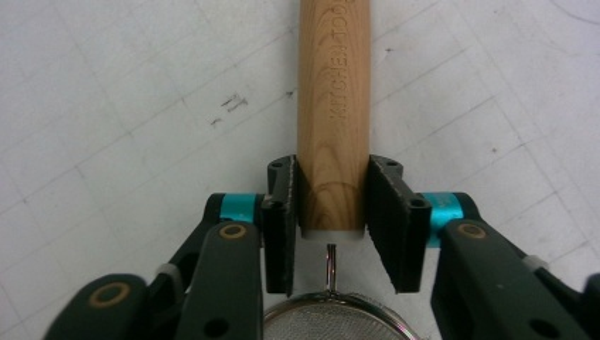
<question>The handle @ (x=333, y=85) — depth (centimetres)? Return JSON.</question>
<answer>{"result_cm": 8.7}</answer>
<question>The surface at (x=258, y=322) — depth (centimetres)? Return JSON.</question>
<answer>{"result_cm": 4.6}</answer>
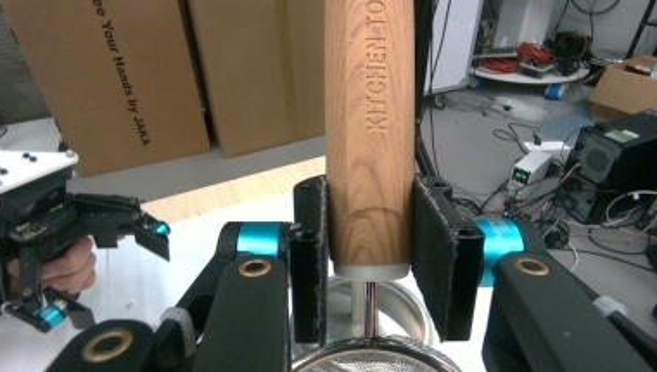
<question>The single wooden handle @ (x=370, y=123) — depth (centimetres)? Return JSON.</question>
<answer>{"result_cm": 9.5}</answer>
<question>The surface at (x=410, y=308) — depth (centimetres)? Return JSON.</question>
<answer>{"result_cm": 40.1}</answer>
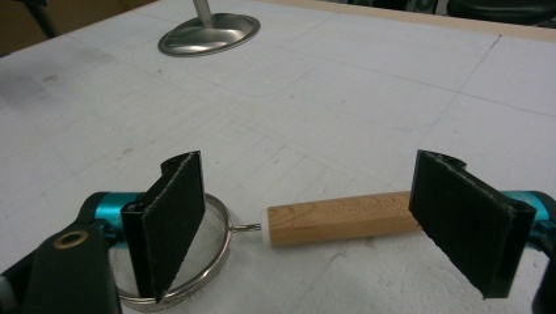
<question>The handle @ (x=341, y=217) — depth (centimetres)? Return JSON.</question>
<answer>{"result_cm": 14.3}</answer>
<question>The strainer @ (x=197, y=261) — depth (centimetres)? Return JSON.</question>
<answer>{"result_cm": 15.4}</answer>
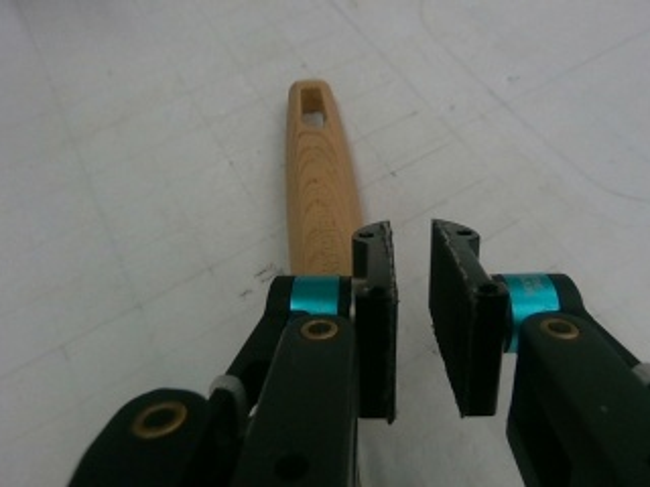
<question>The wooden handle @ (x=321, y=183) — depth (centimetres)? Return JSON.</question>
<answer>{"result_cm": 13.8}</answer>
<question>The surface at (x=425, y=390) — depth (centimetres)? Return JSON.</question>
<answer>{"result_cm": 12.2}</answer>
